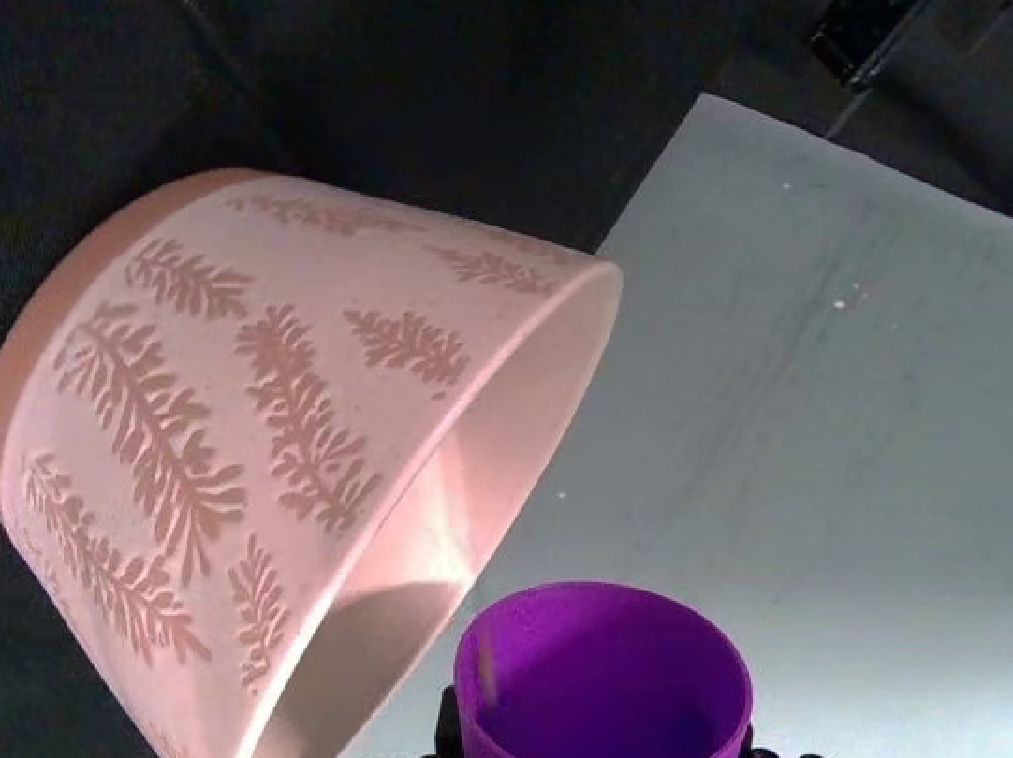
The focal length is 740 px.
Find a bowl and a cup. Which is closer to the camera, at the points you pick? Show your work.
Bowl: pixel (220, 420), depth ≈ 10.9 cm
Cup: pixel (598, 738), depth ≈ 16.1 cm
Compare the depths: 10.9 < 16.1
Closer to the camera: bowl
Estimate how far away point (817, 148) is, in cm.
78.9
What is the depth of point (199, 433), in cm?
10.9
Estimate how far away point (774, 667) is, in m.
0.71
